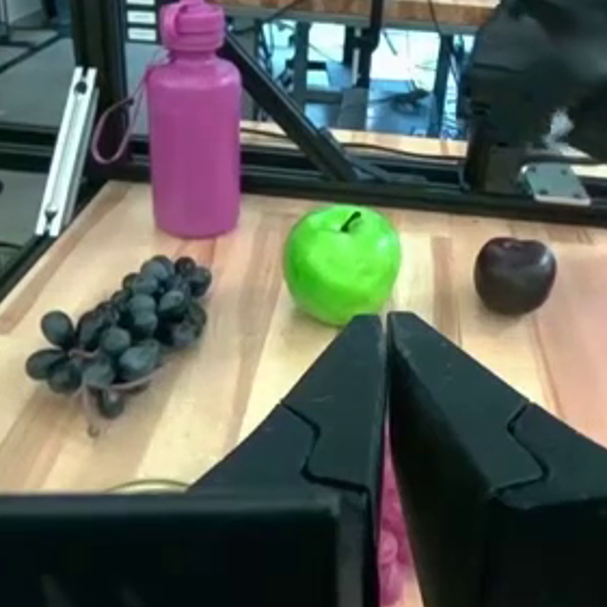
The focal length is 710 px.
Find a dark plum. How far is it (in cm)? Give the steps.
Location: (513, 273)
Opposite edges: (474, 276), (554, 276)
Apparent span = 554 - 474 = 80 px
Actual span: about 5.5 cm
Distance = focal length * actual span / apparent span = 710 * 5.5 / 80 = 48.8 cm
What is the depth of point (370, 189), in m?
0.646
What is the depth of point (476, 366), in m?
0.085
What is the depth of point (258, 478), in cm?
6.0
